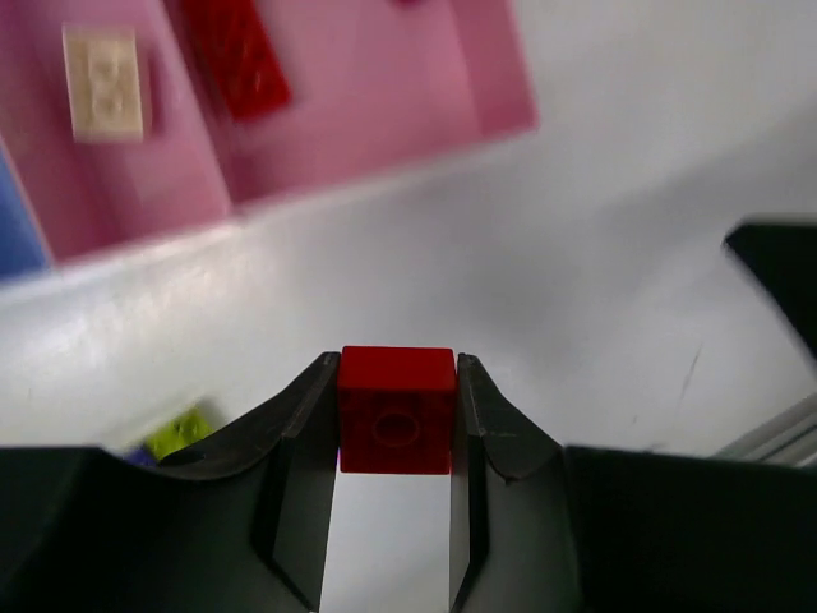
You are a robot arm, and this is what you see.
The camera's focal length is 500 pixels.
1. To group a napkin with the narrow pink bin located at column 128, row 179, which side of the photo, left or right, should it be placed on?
Left.
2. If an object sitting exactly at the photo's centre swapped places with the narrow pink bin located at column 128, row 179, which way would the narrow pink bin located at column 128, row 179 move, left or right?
Right.
